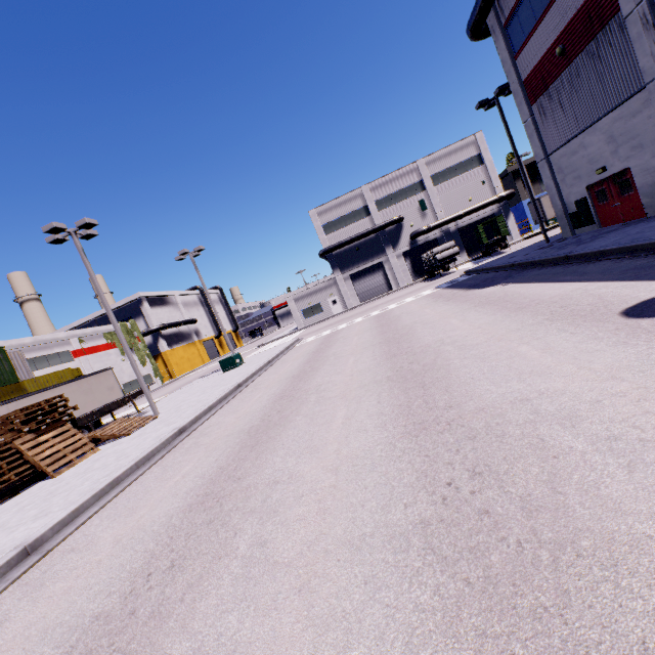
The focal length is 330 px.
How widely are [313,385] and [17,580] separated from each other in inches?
281

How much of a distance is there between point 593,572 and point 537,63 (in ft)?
77.8

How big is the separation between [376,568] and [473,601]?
0.83m

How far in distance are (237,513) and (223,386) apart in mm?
13258

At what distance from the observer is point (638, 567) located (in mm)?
2012

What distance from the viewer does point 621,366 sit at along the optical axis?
4242mm

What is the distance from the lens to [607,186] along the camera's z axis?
16234mm

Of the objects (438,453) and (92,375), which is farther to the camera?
(92,375)

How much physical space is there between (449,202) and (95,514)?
158 ft

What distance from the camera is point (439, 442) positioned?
4.25m

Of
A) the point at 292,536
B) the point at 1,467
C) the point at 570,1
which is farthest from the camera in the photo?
the point at 570,1

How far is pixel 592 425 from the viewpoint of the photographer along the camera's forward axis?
3.41 m

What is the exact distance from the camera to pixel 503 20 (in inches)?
731

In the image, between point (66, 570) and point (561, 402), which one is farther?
point (66, 570)

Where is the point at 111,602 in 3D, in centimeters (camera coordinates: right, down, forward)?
(-250, 317, 378)

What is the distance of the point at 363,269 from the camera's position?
47.3 meters

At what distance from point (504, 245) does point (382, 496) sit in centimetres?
4108

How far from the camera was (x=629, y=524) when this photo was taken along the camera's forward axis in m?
2.28

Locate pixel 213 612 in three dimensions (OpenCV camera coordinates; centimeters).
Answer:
(-105, 263, 302)

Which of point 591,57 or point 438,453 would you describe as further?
point 591,57

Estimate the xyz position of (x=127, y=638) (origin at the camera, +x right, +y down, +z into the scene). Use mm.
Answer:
(-1920, 2981, 3143)

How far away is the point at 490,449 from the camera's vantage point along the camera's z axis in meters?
3.69

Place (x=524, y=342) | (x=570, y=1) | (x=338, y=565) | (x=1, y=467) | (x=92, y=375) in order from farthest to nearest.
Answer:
(x=92, y=375), (x=570, y=1), (x=1, y=467), (x=524, y=342), (x=338, y=565)
